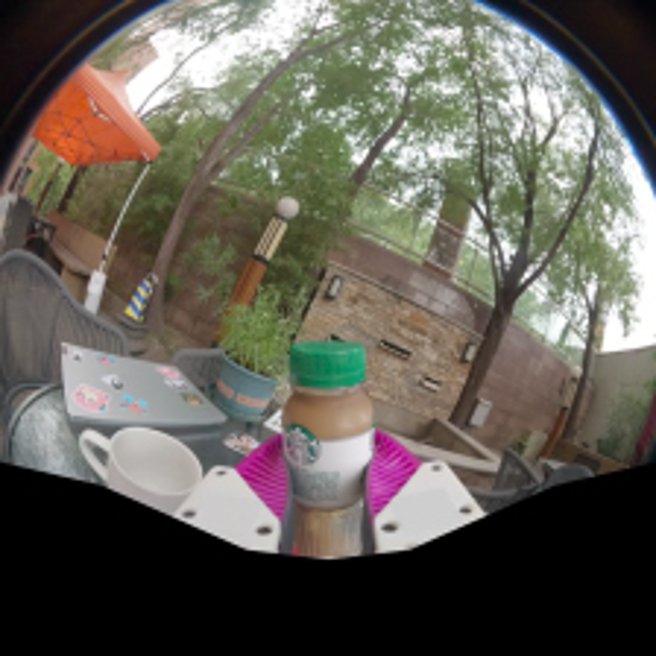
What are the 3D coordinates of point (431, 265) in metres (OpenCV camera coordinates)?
(1.459, -0.867, 3.330)

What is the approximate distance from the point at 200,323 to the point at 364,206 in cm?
266.0

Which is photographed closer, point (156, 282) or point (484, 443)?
point (156, 282)

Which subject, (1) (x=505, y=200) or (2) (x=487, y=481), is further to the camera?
(1) (x=505, y=200)

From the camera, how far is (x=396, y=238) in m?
3.28

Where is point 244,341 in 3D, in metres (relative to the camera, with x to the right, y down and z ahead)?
(-0.163, 0.028, 0.484)

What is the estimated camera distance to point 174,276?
293.6 centimetres

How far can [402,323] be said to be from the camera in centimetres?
333.7

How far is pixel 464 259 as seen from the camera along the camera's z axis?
333.5cm

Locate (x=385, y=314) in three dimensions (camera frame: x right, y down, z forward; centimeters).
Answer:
(74.7, -15.6, 331.1)

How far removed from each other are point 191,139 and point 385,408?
195.41 inches

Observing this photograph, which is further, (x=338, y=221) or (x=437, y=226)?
(x=437, y=226)

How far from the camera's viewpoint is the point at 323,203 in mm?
2645

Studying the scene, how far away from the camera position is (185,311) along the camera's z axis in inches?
118.15

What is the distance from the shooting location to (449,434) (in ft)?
9.30

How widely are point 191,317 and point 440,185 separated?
3.90m

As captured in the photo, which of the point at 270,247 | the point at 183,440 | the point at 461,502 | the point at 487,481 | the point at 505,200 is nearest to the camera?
the point at 461,502

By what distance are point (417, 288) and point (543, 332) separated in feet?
9.82

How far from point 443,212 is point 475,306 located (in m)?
1.49

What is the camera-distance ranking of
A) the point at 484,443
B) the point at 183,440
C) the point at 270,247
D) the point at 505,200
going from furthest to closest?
the point at 484,443 → the point at 505,200 → the point at 270,247 → the point at 183,440

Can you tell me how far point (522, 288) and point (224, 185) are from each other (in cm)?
457.9

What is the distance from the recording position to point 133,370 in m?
0.38

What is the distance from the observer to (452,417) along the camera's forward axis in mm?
3446
